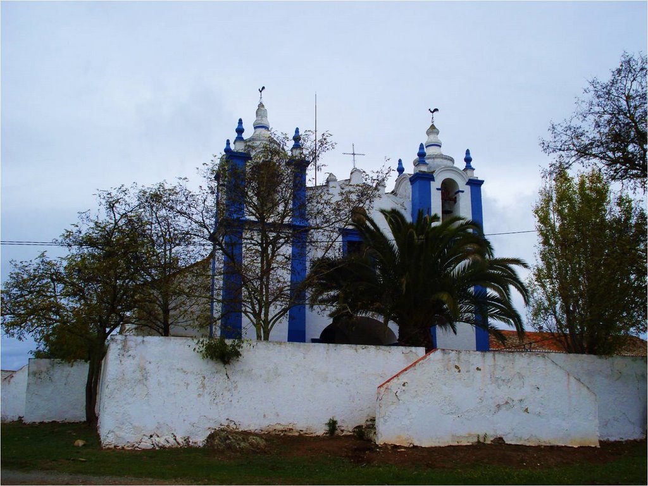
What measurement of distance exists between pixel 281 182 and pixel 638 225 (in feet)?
27.3

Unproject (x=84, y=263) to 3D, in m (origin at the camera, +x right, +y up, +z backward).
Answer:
(-5.75, -0.49, -15.30)

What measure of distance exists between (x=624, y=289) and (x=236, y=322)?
9974mm

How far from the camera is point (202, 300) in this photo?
16.9m

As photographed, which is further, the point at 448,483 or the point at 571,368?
the point at 571,368

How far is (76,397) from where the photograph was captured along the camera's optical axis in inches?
779

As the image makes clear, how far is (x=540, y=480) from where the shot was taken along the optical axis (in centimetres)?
1018

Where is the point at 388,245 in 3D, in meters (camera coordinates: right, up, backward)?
(1.66, -0.07, -16.52)

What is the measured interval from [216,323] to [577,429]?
909cm

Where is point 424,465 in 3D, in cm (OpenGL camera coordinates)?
(173, -384, -1101)

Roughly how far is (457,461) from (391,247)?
6382 mm

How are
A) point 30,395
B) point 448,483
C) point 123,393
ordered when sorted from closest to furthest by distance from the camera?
point 448,483, point 123,393, point 30,395

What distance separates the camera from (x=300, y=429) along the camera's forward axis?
12820 millimetres

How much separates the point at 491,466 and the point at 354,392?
321 cm

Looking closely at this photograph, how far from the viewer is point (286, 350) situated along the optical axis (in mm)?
13055

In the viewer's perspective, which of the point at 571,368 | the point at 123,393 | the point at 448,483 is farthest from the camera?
the point at 571,368

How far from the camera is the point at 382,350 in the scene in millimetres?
13617

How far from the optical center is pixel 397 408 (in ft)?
40.0

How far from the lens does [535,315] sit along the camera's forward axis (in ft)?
60.9

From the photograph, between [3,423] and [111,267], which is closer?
[111,267]

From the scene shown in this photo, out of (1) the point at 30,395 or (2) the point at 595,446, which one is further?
(1) the point at 30,395

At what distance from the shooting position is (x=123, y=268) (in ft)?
51.3

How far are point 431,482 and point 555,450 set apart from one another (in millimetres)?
4217
